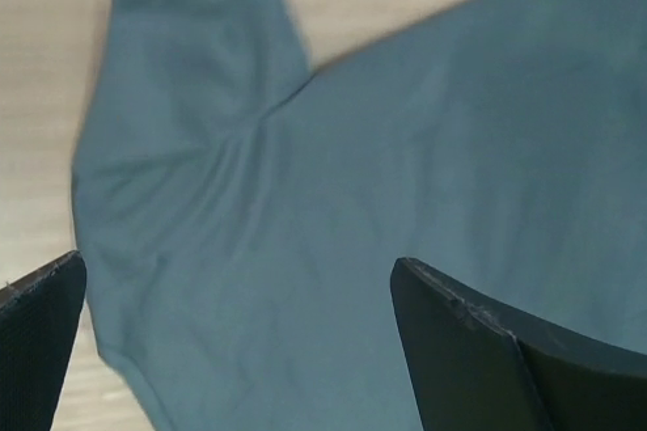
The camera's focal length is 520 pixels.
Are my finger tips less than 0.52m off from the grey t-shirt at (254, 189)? yep
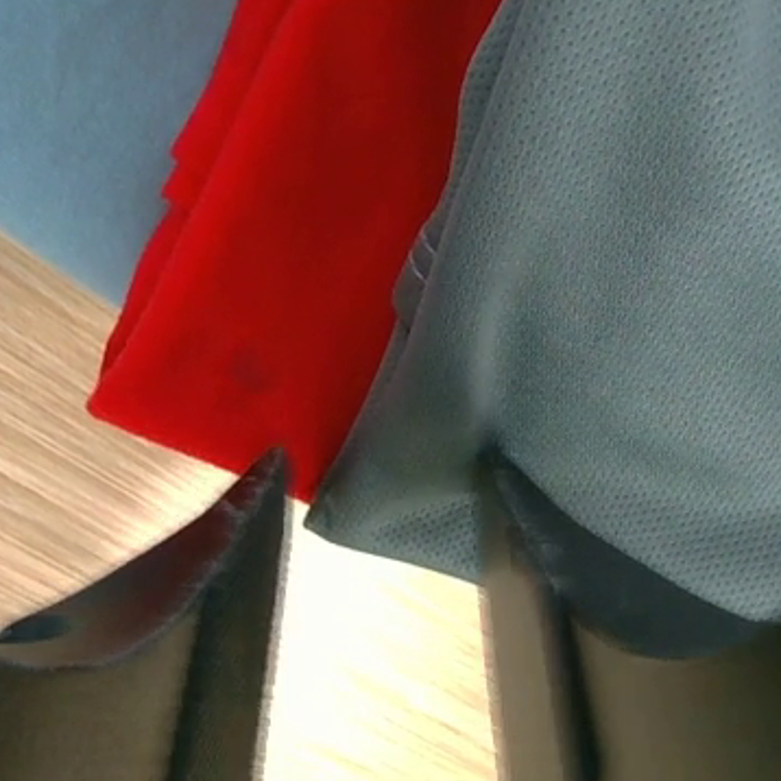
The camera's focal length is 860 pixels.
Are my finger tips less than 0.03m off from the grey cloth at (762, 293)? nope
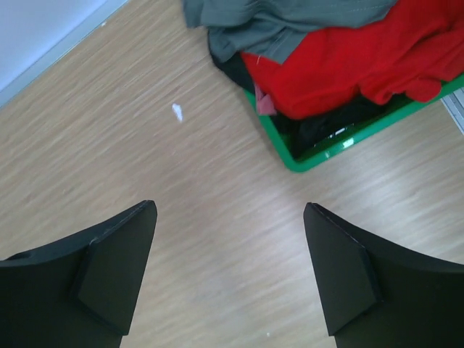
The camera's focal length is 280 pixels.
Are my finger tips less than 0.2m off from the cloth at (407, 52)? nope
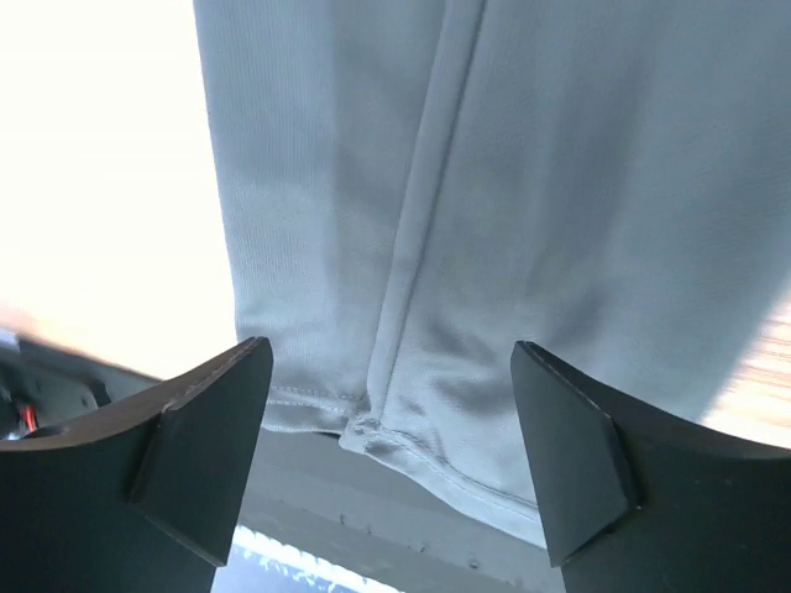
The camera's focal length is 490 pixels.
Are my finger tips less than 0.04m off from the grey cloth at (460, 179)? nope
